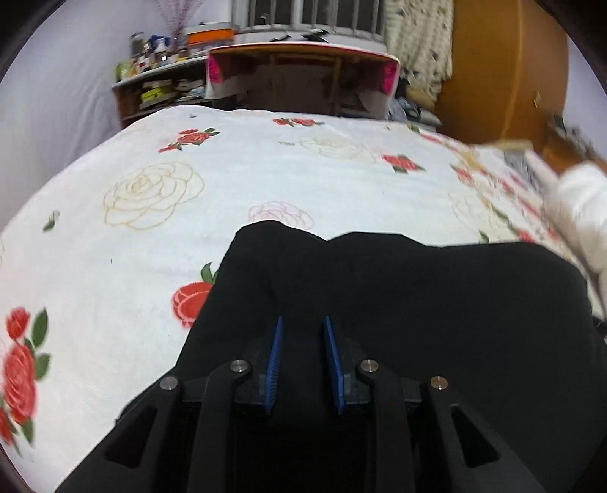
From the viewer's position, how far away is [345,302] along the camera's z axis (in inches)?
5.36

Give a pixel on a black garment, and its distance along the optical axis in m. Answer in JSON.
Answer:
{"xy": [417, 296], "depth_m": 0.136}

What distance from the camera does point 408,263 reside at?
148mm

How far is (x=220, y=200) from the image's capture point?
0.941 feet

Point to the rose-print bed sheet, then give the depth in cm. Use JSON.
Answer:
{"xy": [152, 247], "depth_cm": 21.9}

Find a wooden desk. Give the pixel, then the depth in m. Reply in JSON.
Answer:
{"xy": [300, 72], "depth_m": 1.121}

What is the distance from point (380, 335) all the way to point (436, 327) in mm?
38

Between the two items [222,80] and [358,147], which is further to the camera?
[222,80]

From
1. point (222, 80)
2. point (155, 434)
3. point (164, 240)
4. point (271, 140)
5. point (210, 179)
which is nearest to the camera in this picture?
point (155, 434)

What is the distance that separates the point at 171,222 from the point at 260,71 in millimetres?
1422

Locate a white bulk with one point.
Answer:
(581, 212)

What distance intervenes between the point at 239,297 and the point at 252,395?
0.08 meters

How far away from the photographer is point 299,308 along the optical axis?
13.4 centimetres

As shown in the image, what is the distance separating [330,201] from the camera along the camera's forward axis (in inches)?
11.94

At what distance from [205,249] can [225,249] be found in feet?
0.07

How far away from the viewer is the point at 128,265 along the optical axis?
7.76 inches

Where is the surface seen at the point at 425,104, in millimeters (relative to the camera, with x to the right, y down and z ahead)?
(750, -939, 1019)

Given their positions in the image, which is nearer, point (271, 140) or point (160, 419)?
point (160, 419)

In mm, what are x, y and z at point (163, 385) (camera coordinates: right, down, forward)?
(-46, 42, 61)

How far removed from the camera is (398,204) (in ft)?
1.04

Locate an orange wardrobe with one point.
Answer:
(505, 68)

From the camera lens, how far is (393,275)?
0.470 feet
